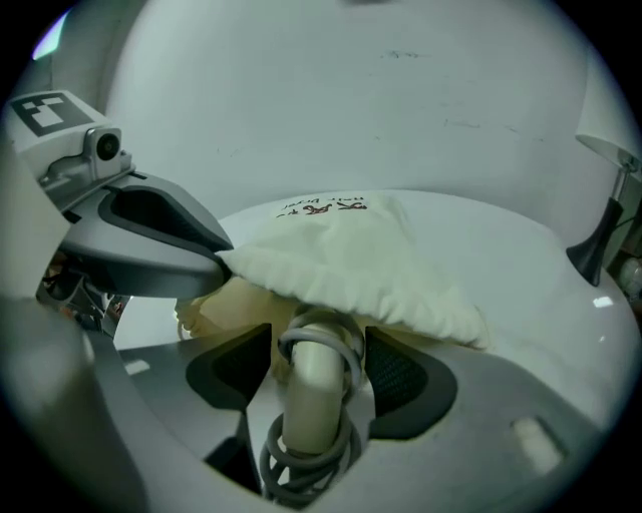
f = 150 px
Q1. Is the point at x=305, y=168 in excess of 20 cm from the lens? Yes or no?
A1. yes

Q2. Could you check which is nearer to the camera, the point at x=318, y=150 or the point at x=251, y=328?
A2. the point at x=251, y=328

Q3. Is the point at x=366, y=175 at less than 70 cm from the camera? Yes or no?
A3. yes

